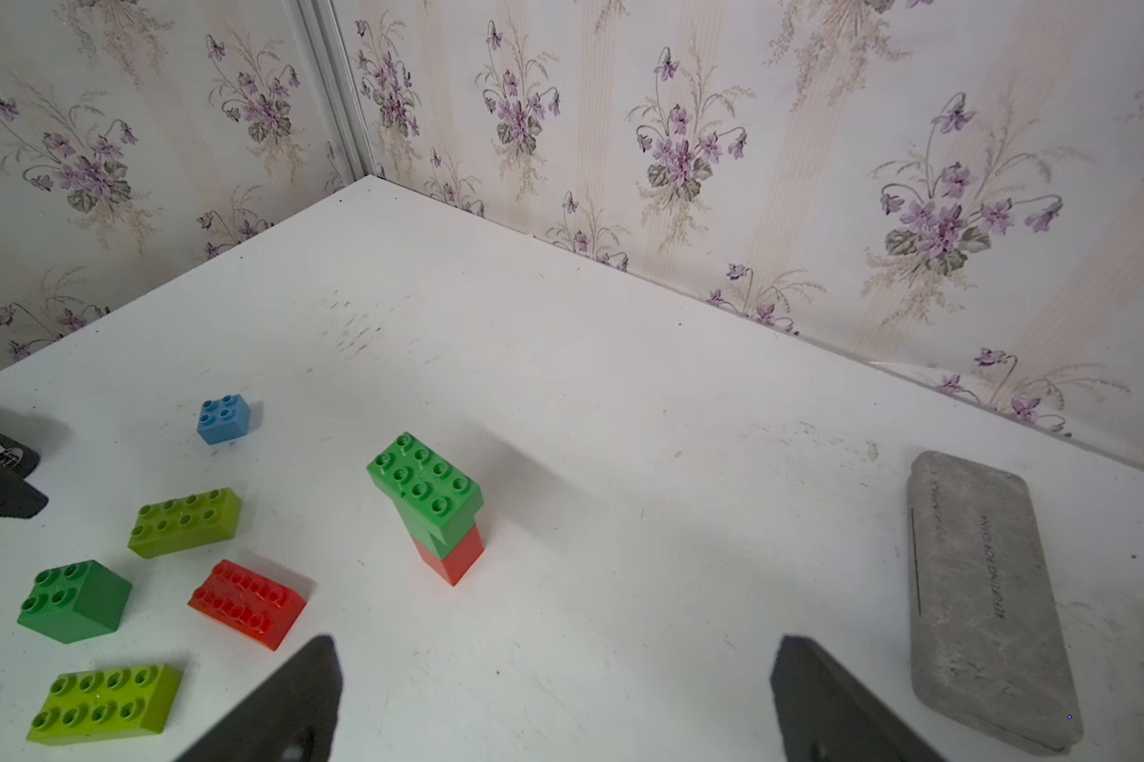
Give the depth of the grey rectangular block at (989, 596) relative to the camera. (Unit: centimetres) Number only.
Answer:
28.6
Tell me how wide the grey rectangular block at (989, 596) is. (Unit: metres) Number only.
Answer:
0.083
